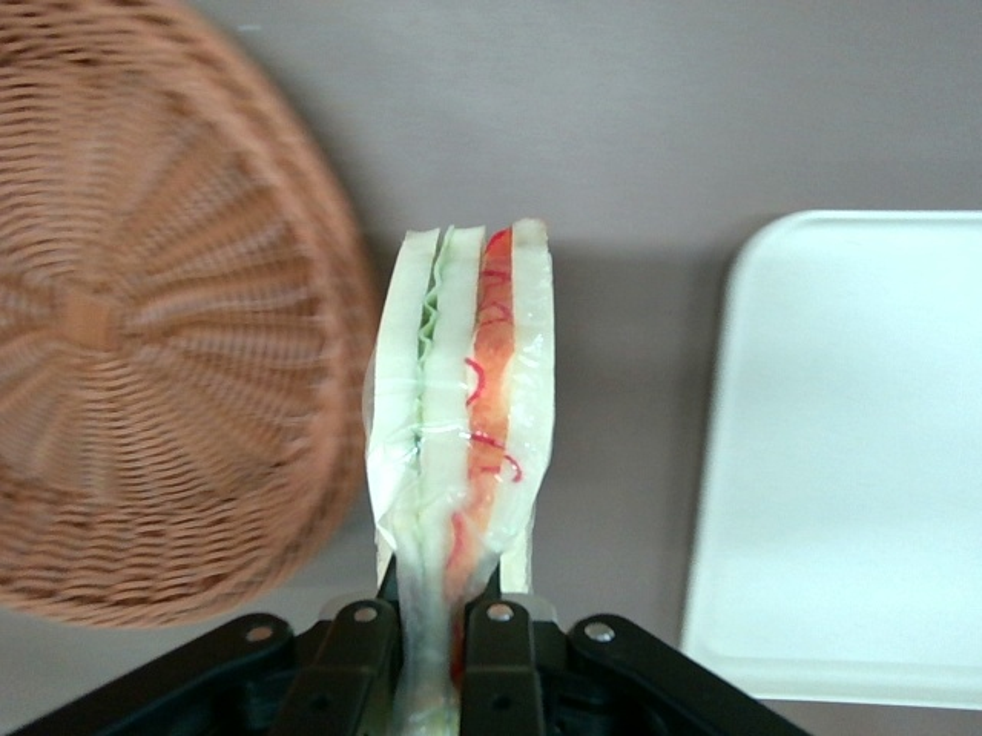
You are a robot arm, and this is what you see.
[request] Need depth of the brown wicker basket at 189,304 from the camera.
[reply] 27.5 centimeters
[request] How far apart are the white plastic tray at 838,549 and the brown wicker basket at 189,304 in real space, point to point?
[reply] 34.9 centimeters
